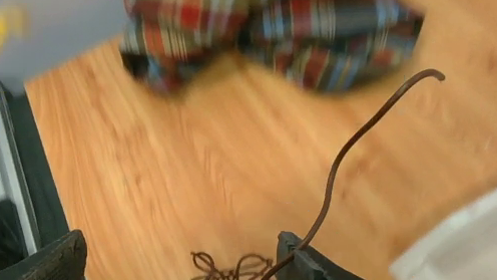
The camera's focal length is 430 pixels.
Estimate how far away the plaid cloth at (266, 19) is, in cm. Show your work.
Actual size ≈ 29.8 cm
Edge pixels: (130, 19), (422, 19)
Size in pixels = 422 - 130 = 292 px
Depth = focal length * actual size / size in pixels = 430 * 29.8 / 292 = 43.9 cm
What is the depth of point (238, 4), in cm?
42.1
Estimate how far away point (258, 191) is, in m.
0.425
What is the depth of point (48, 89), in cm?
54.9
